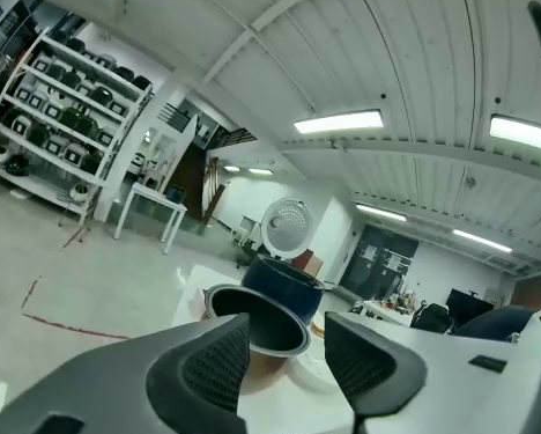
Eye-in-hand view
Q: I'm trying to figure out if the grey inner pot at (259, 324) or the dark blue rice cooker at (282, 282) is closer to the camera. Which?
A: grey inner pot
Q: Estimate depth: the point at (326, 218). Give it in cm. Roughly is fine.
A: 386
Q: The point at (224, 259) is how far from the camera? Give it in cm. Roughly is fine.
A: 349
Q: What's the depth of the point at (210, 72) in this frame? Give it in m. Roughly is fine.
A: 2.20
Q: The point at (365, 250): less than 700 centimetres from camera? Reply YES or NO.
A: YES
